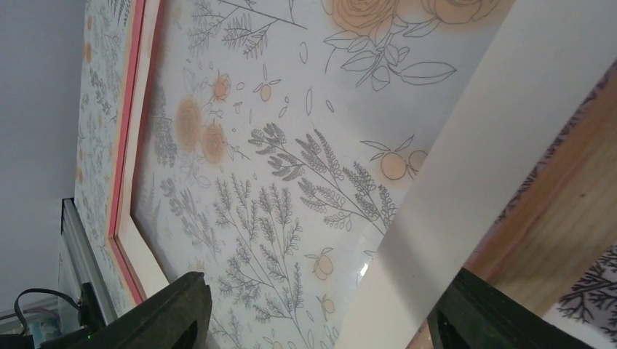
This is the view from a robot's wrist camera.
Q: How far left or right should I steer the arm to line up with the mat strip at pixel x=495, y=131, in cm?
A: right: 4.4 cm
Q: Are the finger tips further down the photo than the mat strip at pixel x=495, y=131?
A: yes
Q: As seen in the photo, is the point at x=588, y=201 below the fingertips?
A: no
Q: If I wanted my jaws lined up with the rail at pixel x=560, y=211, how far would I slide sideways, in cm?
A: right: 6.1 cm
